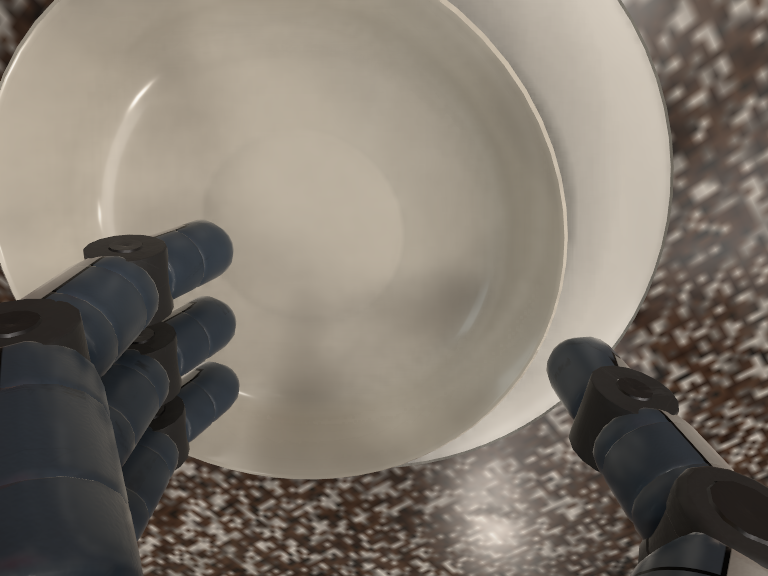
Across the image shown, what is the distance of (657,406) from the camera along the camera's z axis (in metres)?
0.104

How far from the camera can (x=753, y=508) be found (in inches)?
3.09

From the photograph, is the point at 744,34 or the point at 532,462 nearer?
the point at 744,34

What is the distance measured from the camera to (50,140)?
0.522 ft

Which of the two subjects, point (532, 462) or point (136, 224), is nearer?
point (136, 224)

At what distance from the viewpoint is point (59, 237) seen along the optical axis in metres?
0.178

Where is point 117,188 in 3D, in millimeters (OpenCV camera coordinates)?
(-108, -40, 186)

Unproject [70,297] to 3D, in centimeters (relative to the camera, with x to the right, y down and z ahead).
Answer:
(-5.3, 0.2, 7.8)

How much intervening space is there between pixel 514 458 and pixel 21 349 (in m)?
0.263

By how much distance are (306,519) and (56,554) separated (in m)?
0.294

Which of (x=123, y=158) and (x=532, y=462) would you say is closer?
(x=123, y=158)

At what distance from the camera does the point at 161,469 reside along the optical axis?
109 millimetres

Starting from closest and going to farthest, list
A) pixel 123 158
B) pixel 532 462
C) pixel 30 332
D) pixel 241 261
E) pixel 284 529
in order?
pixel 30 332 < pixel 123 158 < pixel 241 261 < pixel 532 462 < pixel 284 529

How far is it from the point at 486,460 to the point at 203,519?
0.192 meters

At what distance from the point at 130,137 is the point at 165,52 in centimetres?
3.7

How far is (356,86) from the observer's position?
0.556 ft

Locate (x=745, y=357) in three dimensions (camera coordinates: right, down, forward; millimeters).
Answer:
(187, 36, 237)

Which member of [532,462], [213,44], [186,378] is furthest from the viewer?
[532,462]

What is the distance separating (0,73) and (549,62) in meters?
0.219

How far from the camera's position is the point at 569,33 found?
6.36 inches

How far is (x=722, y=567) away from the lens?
6.8cm

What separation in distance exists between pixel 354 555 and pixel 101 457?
0.312 meters

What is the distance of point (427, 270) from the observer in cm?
20.4
